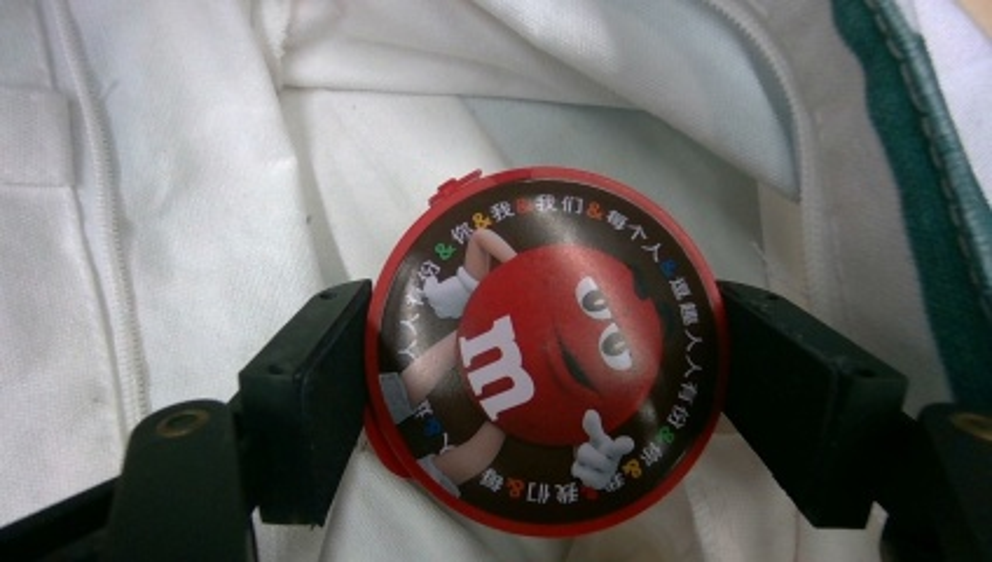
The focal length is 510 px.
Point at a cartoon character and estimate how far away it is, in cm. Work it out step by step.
Location: (553, 347)
Opposite edges: (489, 465), (563, 243)
Apparent size = sqrt((563 - 489)**2 + (465 - 243)**2) = 234 px
Real size ~ 3.9 cm
Distance = focal length * real size / apparent size = 510 * 3.9 / 234 = 8.5 cm
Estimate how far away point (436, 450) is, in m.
0.084
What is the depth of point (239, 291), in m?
0.137
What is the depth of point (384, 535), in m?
0.127
